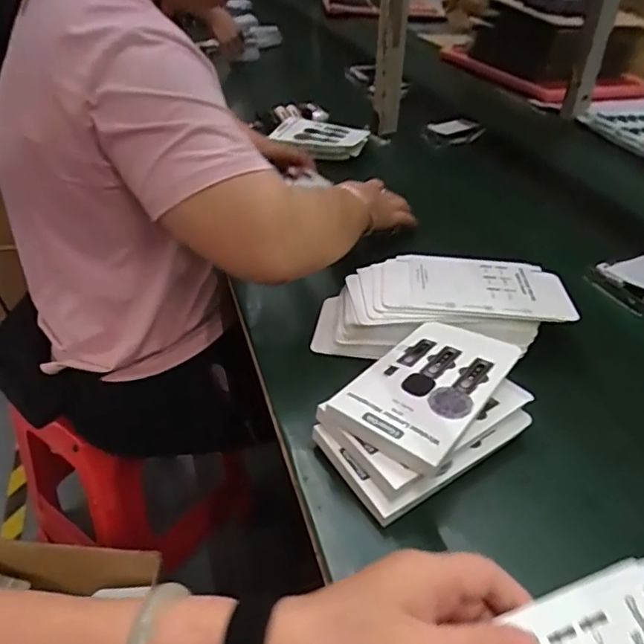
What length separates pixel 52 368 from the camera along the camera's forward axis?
74.6cm

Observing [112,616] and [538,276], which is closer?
[112,616]

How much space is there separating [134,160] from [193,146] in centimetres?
6.7

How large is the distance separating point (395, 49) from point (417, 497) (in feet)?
2.955

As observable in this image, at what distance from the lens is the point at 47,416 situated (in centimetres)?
80.8

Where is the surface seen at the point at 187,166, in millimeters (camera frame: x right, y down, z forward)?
(-123, -142, 518)

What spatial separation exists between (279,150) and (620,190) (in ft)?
2.653

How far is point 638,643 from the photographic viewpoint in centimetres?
27.6

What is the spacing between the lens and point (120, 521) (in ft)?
3.646

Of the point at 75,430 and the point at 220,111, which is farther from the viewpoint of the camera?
the point at 75,430

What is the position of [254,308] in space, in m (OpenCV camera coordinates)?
(-0.082, -0.016, 0.694)

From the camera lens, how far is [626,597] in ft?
0.940

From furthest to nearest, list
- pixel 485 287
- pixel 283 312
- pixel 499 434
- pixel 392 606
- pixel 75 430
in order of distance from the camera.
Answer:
pixel 75 430 > pixel 283 312 > pixel 485 287 > pixel 499 434 > pixel 392 606

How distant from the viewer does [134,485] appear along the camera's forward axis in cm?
104.8

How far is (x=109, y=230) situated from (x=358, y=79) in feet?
3.896

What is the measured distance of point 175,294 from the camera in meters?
0.735

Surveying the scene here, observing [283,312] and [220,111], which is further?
[283,312]

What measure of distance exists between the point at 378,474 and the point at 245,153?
31.9 cm

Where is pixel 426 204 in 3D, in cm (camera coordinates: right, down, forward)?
(20.5, -23.0, 111.0)

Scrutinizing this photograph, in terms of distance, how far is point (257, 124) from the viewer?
3.949ft

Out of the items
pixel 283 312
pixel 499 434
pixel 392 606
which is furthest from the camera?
pixel 283 312

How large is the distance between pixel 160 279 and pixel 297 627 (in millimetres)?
516

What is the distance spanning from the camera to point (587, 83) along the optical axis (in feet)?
3.959
